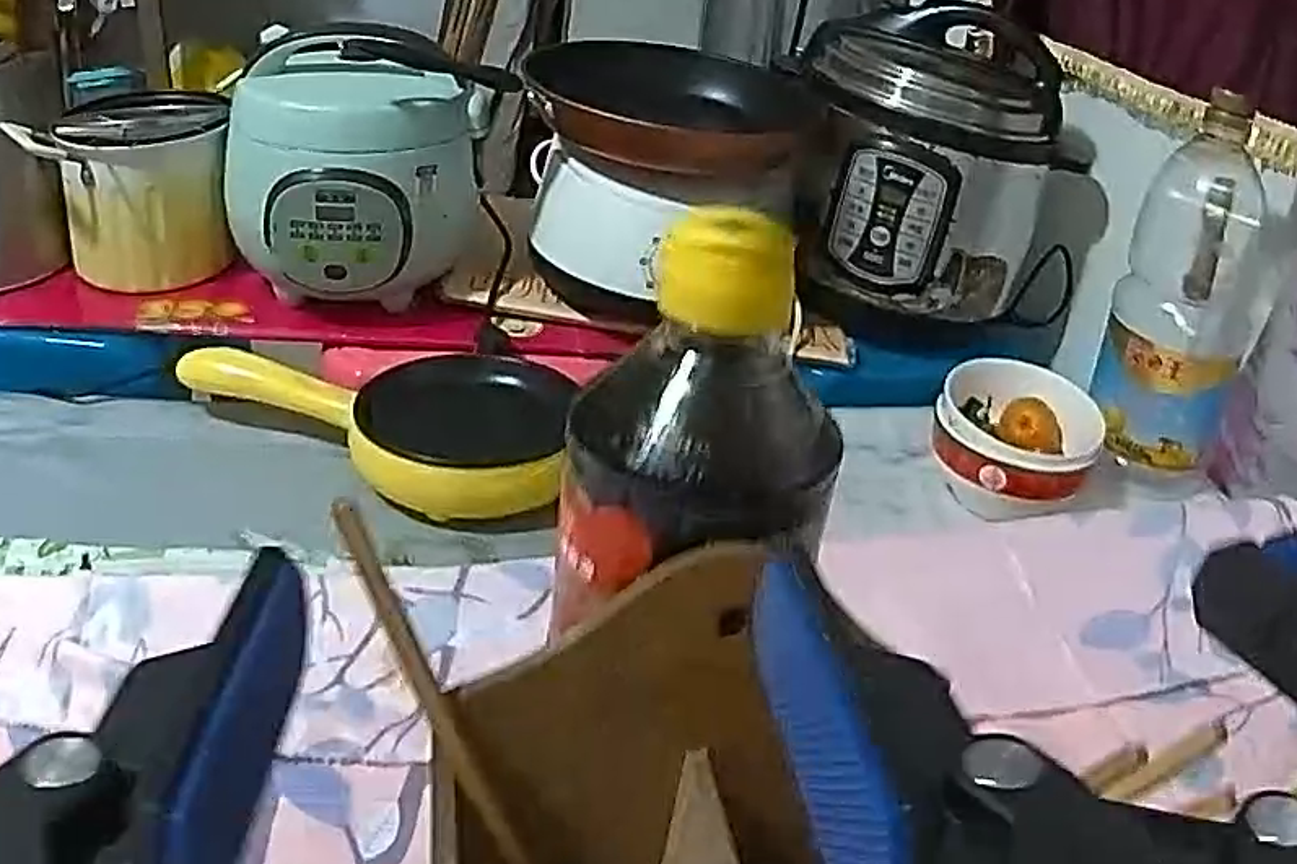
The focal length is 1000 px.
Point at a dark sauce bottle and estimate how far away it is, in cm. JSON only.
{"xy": [698, 412], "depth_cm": 24.7}
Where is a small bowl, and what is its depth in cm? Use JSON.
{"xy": [1011, 432], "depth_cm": 62.7}
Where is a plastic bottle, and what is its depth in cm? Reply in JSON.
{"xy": [1185, 287], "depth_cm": 62.3}
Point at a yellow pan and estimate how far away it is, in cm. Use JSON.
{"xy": [441, 440], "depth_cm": 59.4}
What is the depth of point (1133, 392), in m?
0.616
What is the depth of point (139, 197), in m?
0.785
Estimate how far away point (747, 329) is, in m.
0.242
